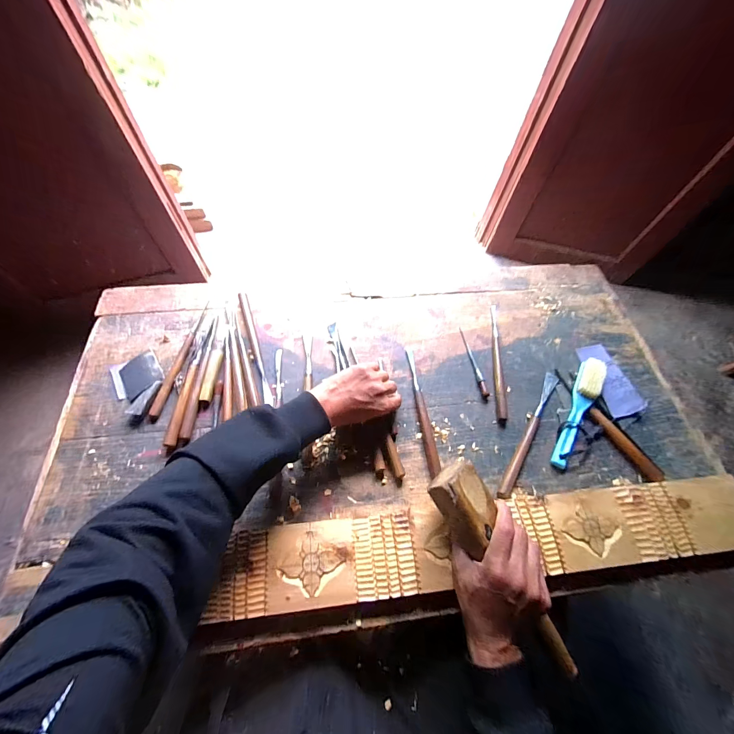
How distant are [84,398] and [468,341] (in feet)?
2.316

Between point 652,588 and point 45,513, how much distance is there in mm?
1379

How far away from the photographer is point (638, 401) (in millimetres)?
560

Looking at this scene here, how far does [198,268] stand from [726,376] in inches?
81.37

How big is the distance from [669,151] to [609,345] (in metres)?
0.972

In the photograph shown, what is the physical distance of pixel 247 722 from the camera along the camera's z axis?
1.281 ft

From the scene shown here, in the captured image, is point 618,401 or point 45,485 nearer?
point 45,485

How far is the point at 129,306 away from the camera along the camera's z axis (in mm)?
633

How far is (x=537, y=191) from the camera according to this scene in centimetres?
115.6

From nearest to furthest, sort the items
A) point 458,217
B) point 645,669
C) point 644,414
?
point 644,414, point 645,669, point 458,217

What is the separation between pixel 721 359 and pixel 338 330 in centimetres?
161.3

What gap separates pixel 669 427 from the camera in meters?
0.565

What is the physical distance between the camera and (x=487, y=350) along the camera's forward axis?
61.8 centimetres

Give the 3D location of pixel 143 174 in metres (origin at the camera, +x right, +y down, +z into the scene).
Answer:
(-0.640, -0.553, 0.897)

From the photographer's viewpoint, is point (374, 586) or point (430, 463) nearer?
point (374, 586)

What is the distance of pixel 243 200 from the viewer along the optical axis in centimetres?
157.1

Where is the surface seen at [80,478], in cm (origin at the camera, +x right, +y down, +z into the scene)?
(-44.0, 17.1, 47.9)

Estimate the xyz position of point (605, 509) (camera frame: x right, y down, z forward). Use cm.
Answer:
(35.5, 21.2, 46.5)

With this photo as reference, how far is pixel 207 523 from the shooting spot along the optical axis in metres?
0.318

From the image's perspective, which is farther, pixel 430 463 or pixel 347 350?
pixel 347 350

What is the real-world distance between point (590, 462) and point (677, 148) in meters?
1.240

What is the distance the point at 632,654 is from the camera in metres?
0.790

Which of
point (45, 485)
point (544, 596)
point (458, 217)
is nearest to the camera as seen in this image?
point (544, 596)
